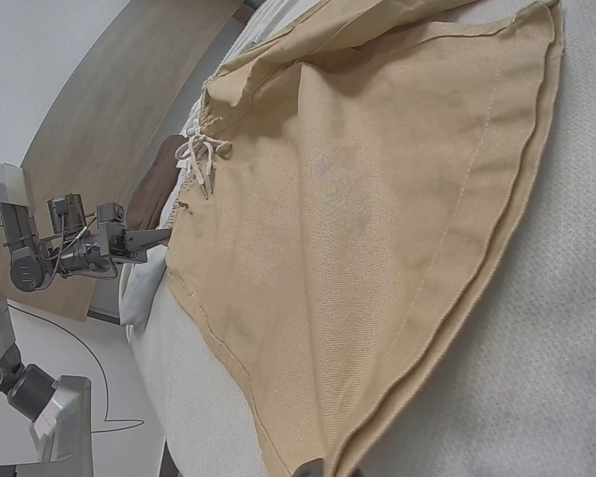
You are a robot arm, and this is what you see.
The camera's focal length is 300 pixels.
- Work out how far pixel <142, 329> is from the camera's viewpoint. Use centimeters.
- Roughly 48.0 centimeters.
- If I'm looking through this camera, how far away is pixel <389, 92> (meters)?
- About 0.160 meters from the camera.
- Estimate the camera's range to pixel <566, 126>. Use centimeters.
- I'd estimate 7.8 centimeters.
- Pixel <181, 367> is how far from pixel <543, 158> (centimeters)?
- Roughly 31.1 centimeters.
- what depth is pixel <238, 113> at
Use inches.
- The camera is 13.0 inches from pixel <238, 113>.
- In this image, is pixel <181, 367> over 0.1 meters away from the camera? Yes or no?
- yes
